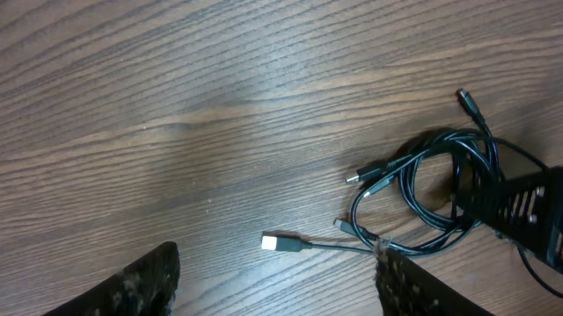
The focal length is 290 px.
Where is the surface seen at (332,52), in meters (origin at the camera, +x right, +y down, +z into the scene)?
(0.046, -0.097, 0.261)

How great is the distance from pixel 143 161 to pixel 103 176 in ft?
0.126

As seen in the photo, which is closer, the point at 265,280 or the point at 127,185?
the point at 127,185

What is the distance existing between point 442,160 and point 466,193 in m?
0.050

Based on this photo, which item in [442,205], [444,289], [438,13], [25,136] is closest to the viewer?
[444,289]

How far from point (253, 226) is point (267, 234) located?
0.057 ft

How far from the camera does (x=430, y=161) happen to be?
0.971 feet

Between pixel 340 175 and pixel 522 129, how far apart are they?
0.207m

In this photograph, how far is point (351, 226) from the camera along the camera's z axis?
11.52 inches

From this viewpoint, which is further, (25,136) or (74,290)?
(74,290)

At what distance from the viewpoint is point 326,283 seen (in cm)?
30.8

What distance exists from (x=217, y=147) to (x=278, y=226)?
0.100 m

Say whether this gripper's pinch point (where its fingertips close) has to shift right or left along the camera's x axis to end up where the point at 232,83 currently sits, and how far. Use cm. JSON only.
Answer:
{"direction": "left", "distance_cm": 4.3}

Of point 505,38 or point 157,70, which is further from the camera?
point 505,38

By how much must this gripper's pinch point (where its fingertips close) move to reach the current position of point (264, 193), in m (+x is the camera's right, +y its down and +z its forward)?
(-0.017, 0.001, 0.183)

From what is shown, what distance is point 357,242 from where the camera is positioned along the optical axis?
303mm

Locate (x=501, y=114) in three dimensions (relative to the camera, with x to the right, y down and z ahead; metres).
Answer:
(0.230, -0.046, 0.297)

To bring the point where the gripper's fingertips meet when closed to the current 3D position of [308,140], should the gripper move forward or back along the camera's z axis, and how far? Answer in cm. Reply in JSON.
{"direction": "forward", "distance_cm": 17.9}

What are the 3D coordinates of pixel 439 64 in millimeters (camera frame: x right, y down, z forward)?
(153, -92, 277)

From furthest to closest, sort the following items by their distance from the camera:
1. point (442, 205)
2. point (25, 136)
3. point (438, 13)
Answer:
point (442, 205) > point (438, 13) > point (25, 136)

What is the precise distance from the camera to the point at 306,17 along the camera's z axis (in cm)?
25.2

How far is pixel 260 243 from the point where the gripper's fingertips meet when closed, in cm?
20.1

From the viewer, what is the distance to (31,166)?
246 millimetres

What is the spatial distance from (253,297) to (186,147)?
0.561 ft

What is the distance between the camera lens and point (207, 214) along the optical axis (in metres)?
0.275

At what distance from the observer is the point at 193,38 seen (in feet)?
0.799

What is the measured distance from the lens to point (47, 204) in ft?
0.832
